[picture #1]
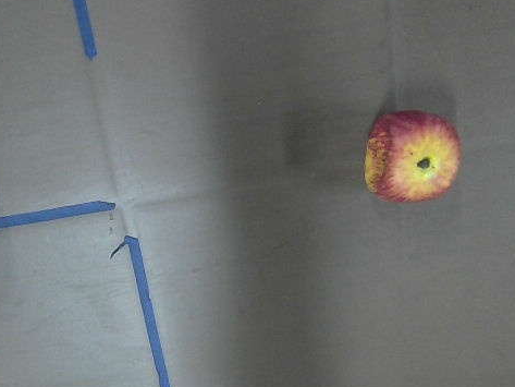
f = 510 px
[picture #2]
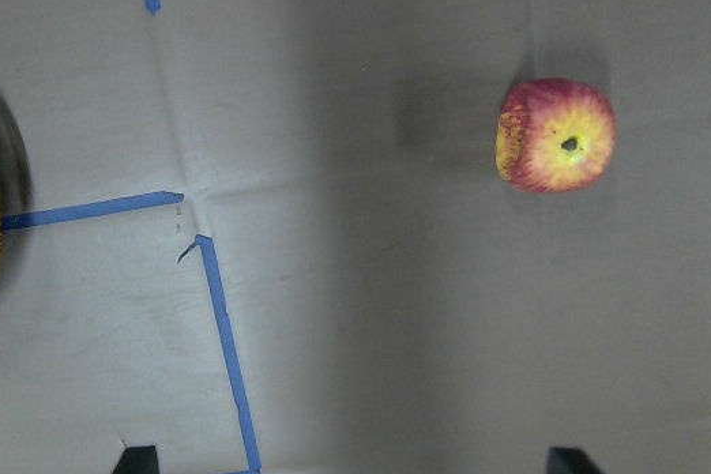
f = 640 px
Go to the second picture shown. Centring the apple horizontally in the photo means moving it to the left.
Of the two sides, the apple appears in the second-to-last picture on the right.
